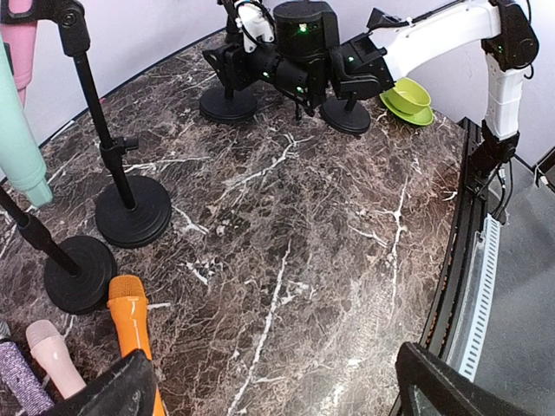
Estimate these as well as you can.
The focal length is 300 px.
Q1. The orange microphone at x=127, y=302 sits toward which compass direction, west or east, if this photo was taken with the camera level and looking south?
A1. East

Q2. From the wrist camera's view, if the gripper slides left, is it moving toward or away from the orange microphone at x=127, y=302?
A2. Toward

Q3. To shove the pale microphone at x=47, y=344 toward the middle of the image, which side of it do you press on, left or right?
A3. Left

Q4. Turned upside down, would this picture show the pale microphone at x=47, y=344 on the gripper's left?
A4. No

